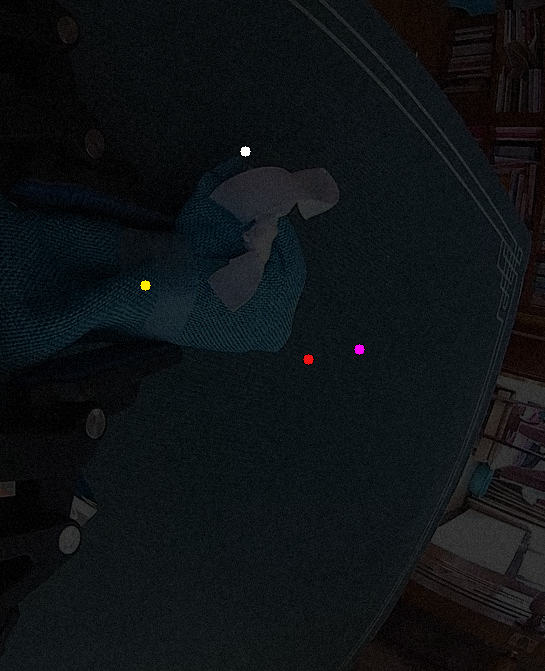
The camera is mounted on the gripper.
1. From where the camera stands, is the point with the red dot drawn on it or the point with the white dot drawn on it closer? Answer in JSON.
{"value": "point with the white dot drawn on it"}
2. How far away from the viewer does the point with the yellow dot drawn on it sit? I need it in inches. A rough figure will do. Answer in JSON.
{"value_in": 4}
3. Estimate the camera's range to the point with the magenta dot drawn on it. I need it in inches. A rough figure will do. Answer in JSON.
{"value_in": 8}
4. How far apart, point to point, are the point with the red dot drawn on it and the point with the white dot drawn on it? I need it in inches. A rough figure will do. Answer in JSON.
{"value_in": 4}
